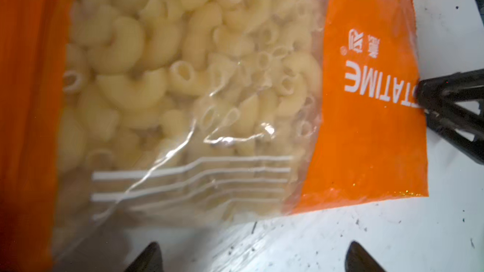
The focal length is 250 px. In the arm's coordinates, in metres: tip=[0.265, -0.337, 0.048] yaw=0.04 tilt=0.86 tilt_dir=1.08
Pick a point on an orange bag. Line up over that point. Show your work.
Orange bag: pixel (365, 159)
Spot straight below the gripper: (211, 236)
Offset right in the image: about 0.085 m
Offset up in the image: about 0.037 m
Image right, in the arm's axes = (cos(yaw), sin(yaw)) = (cos(0.04), sin(0.04)) = (0.999, 0.040)
Image up, in the arm's axes = (-sin(yaw), cos(yaw)) = (-0.040, 0.999)
Move = offset right * image right + offset up * image up = 0.085 * (0.999, 0.040) + 0.037 * (-0.040, 0.999) = (0.083, 0.040) m
Goal = tip + move = (0.265, -0.337) + (0.083, 0.040) = (0.348, -0.297) m
Distance to move = sqrt(0.083^2 + 0.040^2) = 0.092 m
Lined up before moving (within 0.02 m)? 0.092 >= 0.02, so no
